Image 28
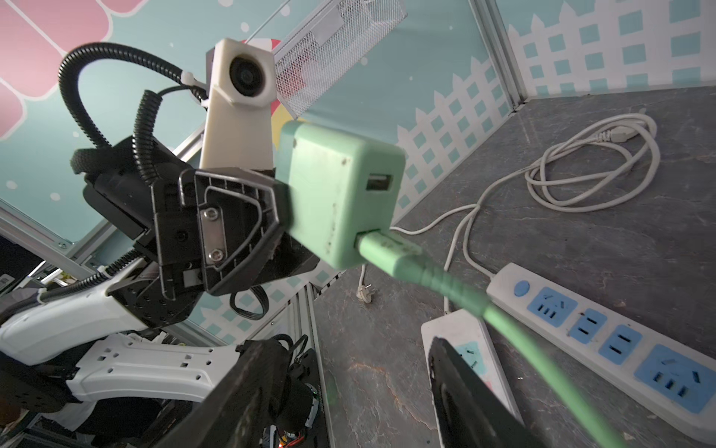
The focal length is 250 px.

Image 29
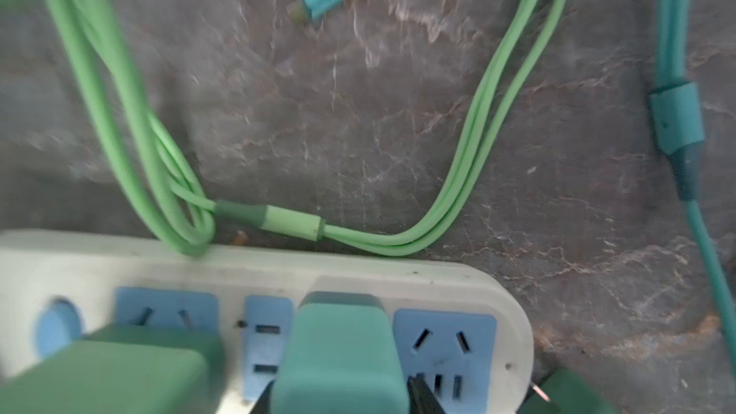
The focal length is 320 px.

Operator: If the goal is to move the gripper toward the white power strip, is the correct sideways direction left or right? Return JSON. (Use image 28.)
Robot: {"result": "right"}
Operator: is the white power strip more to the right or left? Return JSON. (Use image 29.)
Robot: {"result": "left"}
